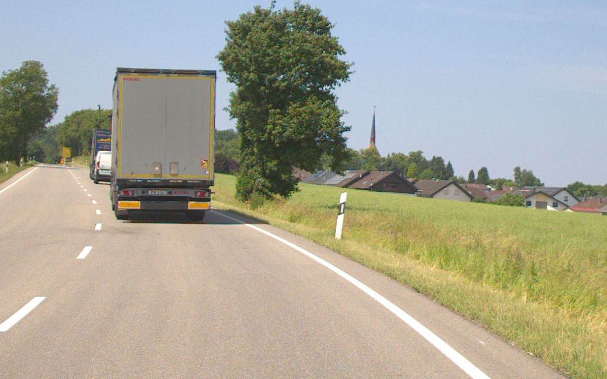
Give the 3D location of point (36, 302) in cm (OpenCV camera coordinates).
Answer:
(-292, 123, 1866)

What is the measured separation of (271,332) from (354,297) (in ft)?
13.9

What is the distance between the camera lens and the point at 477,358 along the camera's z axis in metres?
13.6

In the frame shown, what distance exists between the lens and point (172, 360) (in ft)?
43.6

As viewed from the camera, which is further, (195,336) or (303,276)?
(303,276)

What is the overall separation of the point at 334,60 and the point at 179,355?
65.5 m

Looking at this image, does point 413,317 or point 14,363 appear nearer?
point 14,363

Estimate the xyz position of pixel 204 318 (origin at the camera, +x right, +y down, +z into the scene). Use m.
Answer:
(-0.99, 1.28, 16.96)

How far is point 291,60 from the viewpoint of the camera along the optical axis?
77.4m

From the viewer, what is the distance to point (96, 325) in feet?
52.9

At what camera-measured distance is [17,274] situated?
75.6 ft

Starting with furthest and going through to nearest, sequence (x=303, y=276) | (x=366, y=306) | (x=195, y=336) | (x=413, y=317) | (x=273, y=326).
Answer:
(x=303, y=276) > (x=366, y=306) > (x=413, y=317) > (x=273, y=326) > (x=195, y=336)

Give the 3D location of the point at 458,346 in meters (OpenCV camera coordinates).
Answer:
(1.32, 1.33, 14.45)

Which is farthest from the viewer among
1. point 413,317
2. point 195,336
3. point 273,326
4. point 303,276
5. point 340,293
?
point 303,276

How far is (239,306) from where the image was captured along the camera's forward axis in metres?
18.4

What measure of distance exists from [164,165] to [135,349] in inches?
1142

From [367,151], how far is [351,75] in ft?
12.4

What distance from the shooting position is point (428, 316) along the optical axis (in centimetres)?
1736

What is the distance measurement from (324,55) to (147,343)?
63.3 meters

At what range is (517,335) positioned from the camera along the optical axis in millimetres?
15200

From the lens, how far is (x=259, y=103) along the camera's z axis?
7887cm

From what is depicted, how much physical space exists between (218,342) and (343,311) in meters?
3.40

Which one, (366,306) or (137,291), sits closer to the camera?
(366,306)
